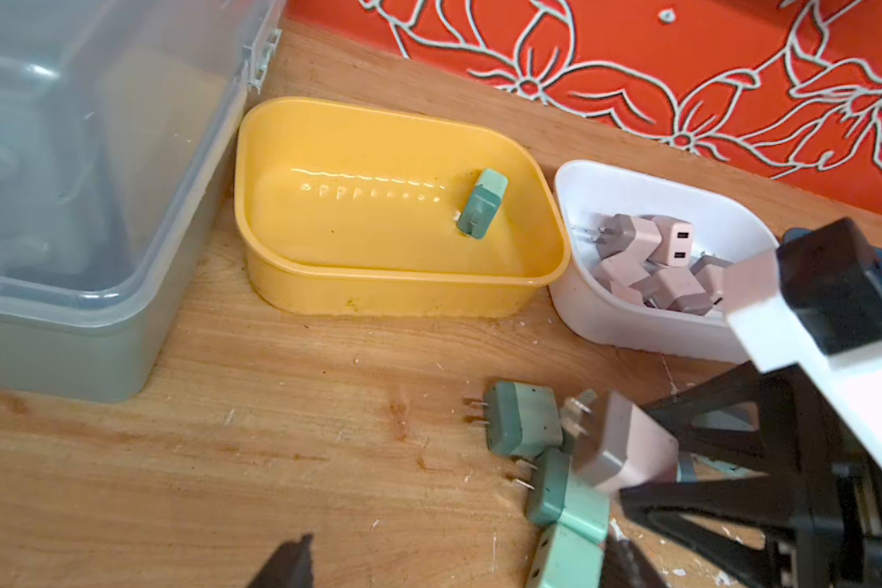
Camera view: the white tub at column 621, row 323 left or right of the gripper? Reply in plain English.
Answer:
From the hand's current position, the white tub at column 621, row 323 is to the right.
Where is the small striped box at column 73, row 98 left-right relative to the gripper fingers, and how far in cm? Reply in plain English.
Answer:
I don't see the small striped box anywhere in the frame.
